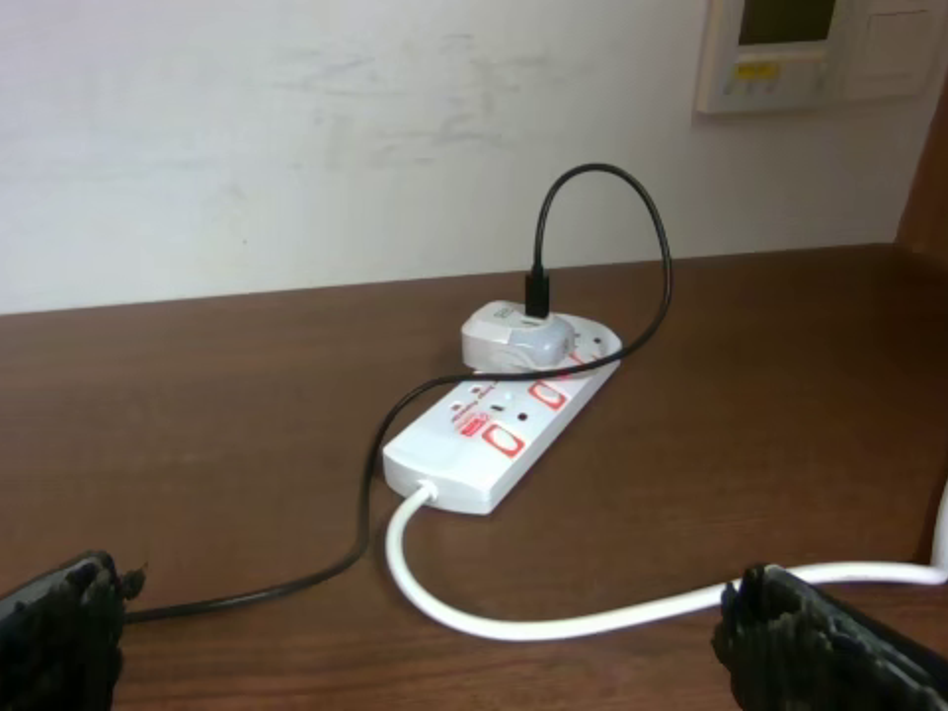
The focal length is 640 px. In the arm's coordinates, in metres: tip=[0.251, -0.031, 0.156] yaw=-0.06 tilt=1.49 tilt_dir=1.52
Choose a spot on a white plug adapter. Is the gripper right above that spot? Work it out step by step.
White plug adapter: at (510, 342)
Going straight down, the gripper lands: below the image
Offset right in the image ≈ 0.038 m
Offset up in the image ≈ 0.282 m
Image right, in the arm's axes = (cos(yaw), sin(yaw)) = (cos(-0.06), sin(-0.06)) = (0.998, -0.060)
Image up, in the arm's axes = (-sin(yaw), cos(yaw)) = (0.060, 0.998)
Move = offset right × image right + offset up × image up = 0.038 × (0.998, -0.060) + 0.282 × (0.060, 0.998) = (0.055, 0.279) m
New position = tip + move = (0.251, -0.031) + (0.055, 0.279) = (0.306, 0.248) m
Length of the move = √(0.055² + 0.279²) = 0.284 m
Lined up (within 0.02 m)? 0.284 ≥ 0.02, so no
